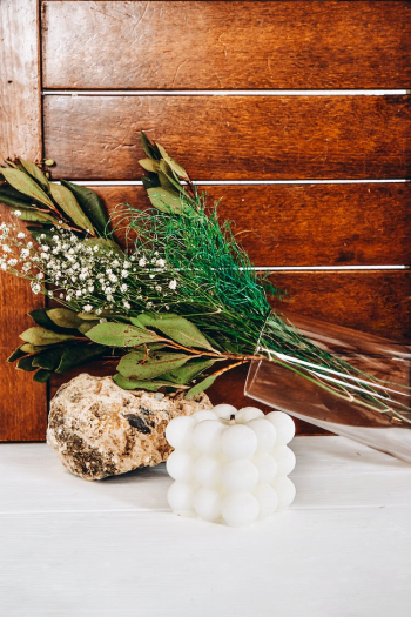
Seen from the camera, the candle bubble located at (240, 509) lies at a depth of 0.407m.
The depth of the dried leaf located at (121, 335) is 0.467m.
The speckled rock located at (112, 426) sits 0.454m from the camera.
